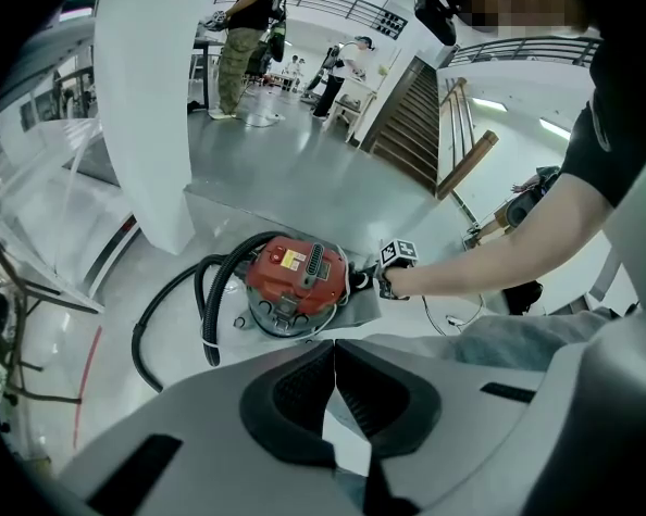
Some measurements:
Q: Which is farther from the spot the photo was taken from, the spot at (x=320, y=192) or the spot at (x=333, y=297)?
A: the spot at (x=320, y=192)
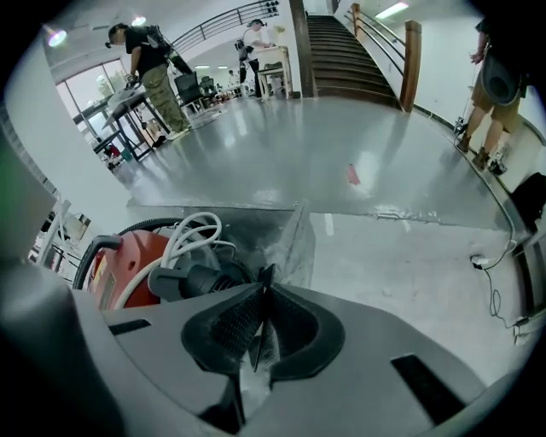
Q: Which is farther from the spot the photo was taken from, the spot at (x=246, y=195) or the spot at (x=341, y=261)?
A: the spot at (x=246, y=195)
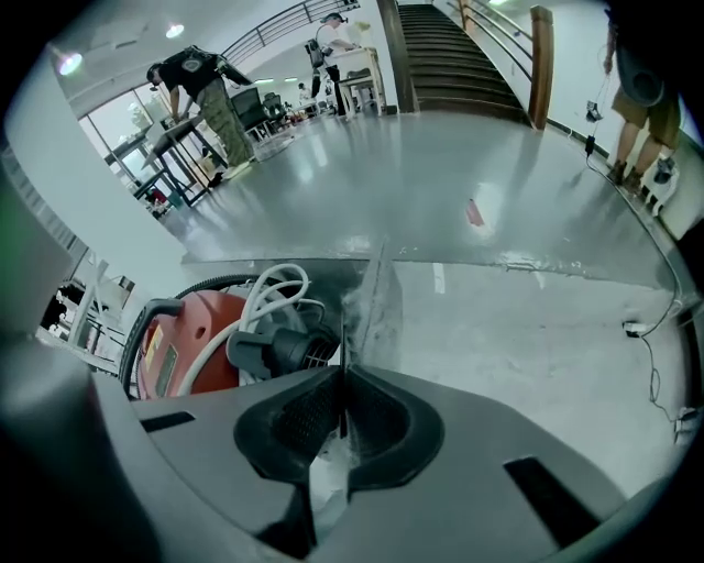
Q: Which is farther from the spot the photo was taken from, the black hose socket seen at (x=279, y=350) or the spot at (x=311, y=299)?
A: the spot at (x=311, y=299)
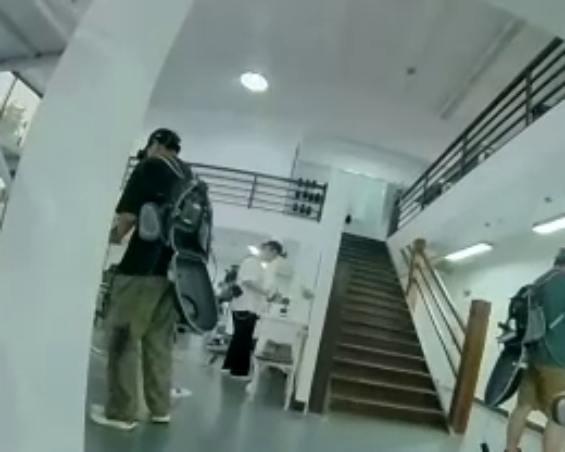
Q: Which is farther from the spot the photo was taken from, the spot at (x=359, y=64) or the white pillar seen at (x=74, y=327)?
A: the spot at (x=359, y=64)
